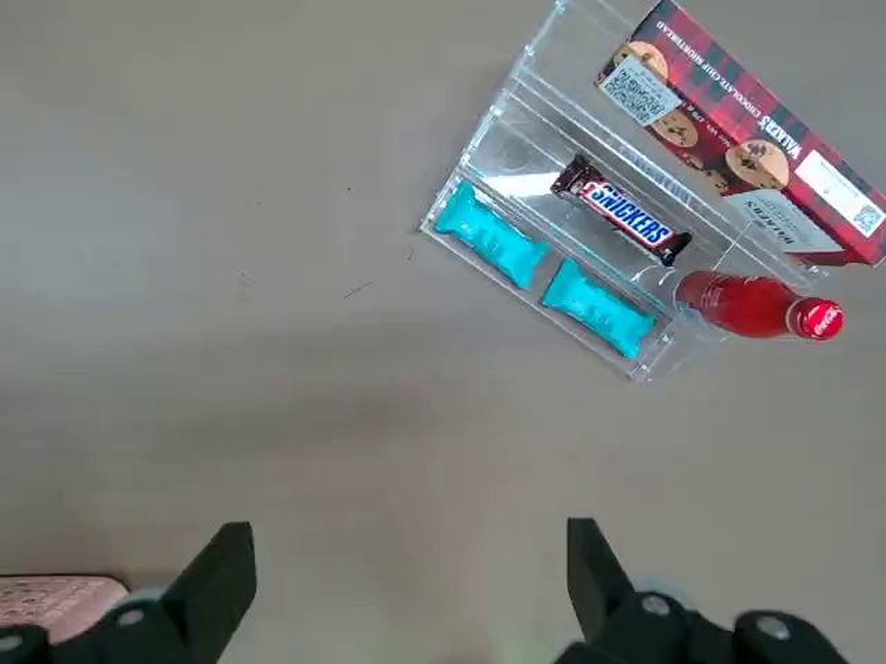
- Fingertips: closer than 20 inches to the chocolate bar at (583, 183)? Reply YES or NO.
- YES.
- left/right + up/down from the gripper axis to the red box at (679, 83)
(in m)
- It's 0.165 metres right and 0.199 metres up in the gripper's frame.
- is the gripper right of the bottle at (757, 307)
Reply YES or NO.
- NO.
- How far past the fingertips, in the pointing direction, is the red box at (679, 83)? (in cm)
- 22.8 centimetres along the approach axis.
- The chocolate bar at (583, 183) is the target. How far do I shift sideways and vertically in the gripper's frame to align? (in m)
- It's 0.138 metres right and 0.156 metres up.
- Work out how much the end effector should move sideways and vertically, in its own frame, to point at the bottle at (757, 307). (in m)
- Aligning the claw with the bottle at (757, 307) in the gripper frame takes 0.251 metres right and 0.045 metres up.
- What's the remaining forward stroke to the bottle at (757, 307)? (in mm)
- About 266 millimetres.
